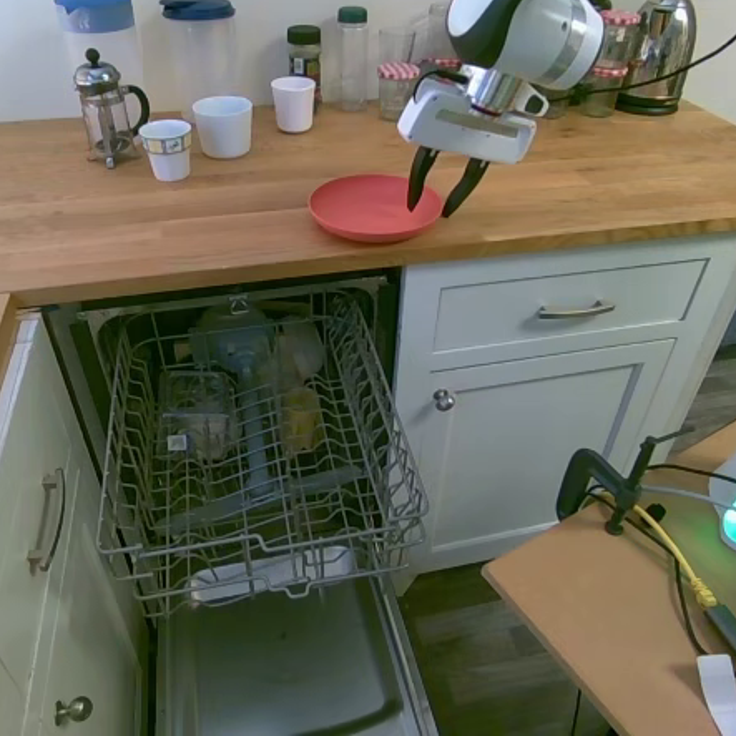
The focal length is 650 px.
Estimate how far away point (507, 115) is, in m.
0.870
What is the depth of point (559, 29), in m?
0.693
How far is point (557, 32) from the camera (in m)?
0.694
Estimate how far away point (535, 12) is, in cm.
67.9
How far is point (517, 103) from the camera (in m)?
0.843
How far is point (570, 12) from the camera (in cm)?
69.7
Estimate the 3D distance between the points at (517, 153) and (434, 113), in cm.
16.0
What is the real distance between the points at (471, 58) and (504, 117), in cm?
18.4
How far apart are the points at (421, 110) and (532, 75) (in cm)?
14.7
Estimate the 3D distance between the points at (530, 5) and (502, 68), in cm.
6.9
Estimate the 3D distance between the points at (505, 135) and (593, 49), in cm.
19.3
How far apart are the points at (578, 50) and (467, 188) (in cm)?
26.4
